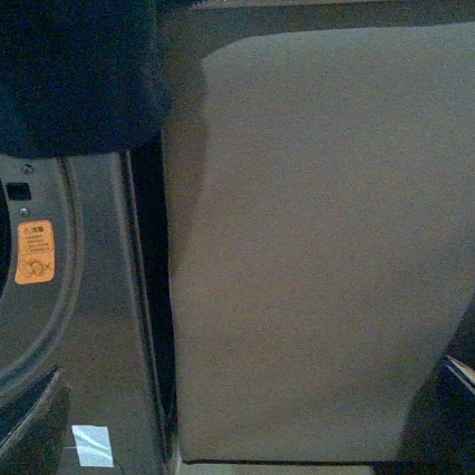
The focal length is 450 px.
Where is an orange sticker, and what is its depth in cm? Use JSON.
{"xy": [36, 239], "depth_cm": 39.6}
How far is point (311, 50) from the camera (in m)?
0.320
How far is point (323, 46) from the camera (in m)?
0.318
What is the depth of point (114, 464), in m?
0.559
